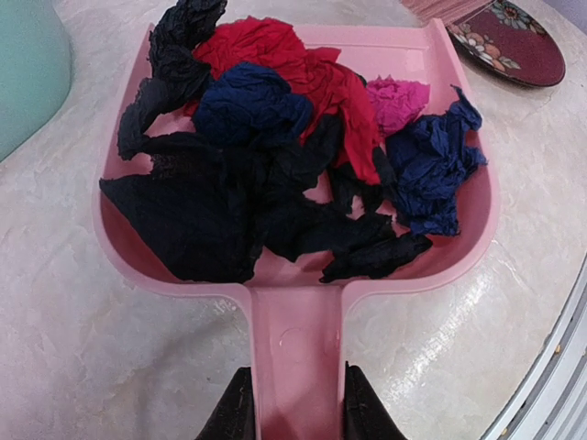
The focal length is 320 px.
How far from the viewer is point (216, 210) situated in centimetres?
9.2

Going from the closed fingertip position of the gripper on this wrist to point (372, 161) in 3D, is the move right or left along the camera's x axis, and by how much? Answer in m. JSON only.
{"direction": "right", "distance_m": 0.024}

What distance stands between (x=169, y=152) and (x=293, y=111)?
0.041 meters

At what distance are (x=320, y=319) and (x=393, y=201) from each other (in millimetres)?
49

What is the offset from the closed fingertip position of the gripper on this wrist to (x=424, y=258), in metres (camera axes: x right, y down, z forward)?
(0.043, -0.038, 0.010)

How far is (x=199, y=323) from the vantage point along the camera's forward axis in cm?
18.2

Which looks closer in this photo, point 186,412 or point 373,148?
point 373,148

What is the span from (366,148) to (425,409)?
15.8 cm

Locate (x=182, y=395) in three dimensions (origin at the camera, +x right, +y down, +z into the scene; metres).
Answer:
(-0.067, 0.105, 0.167)

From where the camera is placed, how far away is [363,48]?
0.135 metres

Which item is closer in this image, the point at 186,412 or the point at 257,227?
the point at 257,227

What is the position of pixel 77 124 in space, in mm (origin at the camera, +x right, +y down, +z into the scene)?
(-194, -86, 237)

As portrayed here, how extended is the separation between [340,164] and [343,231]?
22 mm

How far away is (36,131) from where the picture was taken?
23.8 centimetres

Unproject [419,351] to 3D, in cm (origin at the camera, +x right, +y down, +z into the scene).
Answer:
(7.4, 7.8, 17.2)

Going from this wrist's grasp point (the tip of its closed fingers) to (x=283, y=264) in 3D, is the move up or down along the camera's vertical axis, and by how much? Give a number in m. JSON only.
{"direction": "up", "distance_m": 0.035}

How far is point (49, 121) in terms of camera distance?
0.241 m

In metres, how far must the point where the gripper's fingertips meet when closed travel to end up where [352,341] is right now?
0.090

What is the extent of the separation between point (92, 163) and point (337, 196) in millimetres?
211

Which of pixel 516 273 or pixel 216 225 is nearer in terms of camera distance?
pixel 216 225

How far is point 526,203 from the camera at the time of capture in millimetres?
200

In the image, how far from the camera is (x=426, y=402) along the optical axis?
16.1 centimetres

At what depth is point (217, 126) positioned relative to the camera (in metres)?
0.101

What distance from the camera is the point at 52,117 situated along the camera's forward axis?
24.2 cm

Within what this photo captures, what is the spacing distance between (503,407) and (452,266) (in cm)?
15.8
